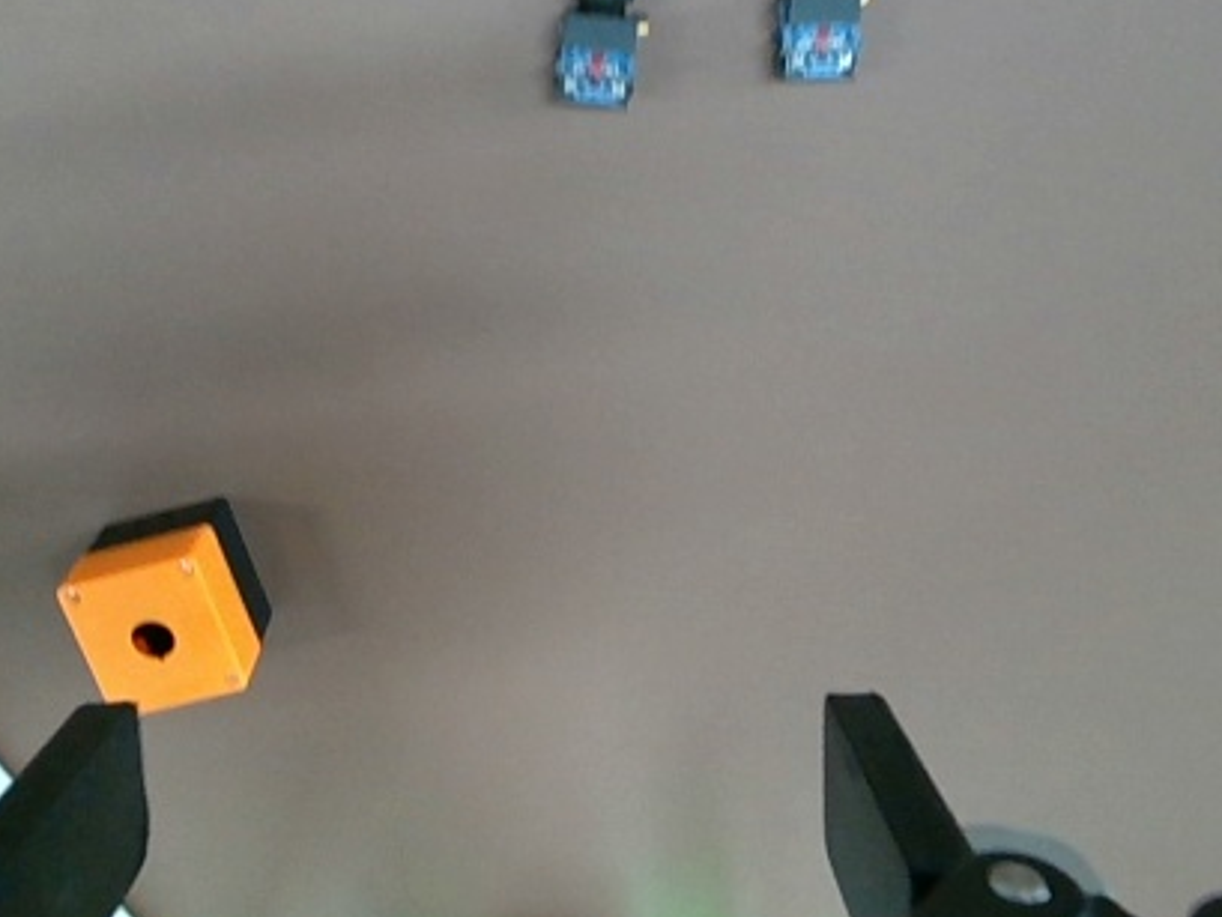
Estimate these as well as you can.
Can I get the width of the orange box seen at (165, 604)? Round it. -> Something like 9 centimetres.
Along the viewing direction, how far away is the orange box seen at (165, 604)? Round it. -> Close to 56 centimetres.
